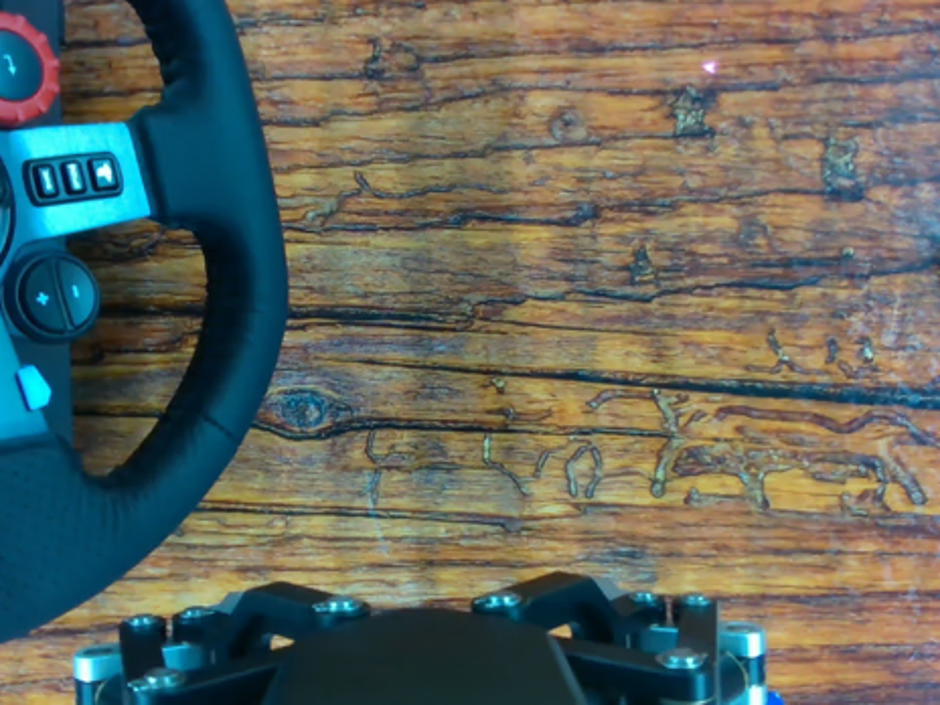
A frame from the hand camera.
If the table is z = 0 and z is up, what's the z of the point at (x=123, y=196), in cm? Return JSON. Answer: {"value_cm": 11.6}
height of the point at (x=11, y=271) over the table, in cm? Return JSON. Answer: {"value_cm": 14.1}
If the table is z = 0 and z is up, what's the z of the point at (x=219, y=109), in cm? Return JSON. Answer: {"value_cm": 10.5}
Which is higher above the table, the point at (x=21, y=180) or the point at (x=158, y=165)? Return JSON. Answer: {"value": "point at (x=21, y=180)"}
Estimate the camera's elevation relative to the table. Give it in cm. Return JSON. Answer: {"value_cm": 44.3}
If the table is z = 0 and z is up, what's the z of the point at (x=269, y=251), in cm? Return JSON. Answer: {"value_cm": 9.4}
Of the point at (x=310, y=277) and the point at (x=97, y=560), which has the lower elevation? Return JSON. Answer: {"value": "point at (x=310, y=277)"}
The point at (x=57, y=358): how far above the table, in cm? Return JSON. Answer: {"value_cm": 11.7}
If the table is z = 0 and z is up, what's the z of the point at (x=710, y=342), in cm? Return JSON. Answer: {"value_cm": 0.0}
